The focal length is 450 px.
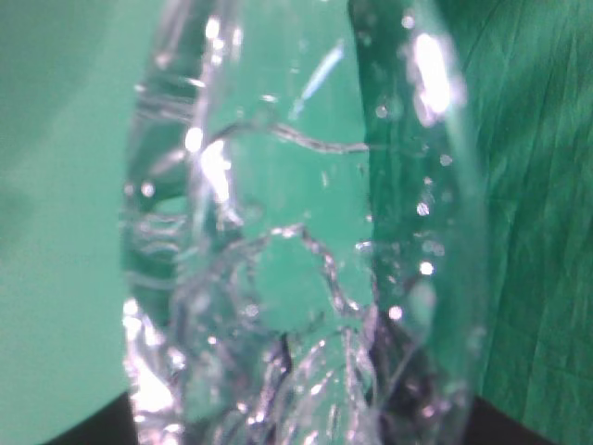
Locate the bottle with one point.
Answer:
(296, 241)

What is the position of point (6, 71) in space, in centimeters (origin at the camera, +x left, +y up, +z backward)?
(10.7, 4.9, -16.8)

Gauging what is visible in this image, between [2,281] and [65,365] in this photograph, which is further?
[65,365]

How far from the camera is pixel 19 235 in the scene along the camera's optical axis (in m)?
0.181

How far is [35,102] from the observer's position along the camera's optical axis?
7.08 inches

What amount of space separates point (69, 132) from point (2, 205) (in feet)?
0.133

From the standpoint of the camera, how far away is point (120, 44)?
215 millimetres

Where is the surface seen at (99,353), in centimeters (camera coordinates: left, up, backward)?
(9.8, -7.2, -22.5)

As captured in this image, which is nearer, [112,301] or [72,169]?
[72,169]

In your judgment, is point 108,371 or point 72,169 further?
point 108,371

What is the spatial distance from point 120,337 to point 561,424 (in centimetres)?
32.3

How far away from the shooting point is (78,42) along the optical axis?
0.194 m

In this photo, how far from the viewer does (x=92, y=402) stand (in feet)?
0.737

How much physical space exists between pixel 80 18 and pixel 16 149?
2.48 inches

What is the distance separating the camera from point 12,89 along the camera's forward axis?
0.562ft

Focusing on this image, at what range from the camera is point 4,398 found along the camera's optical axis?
184 mm

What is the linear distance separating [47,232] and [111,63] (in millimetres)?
81

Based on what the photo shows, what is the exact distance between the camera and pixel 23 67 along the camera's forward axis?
0.570ft
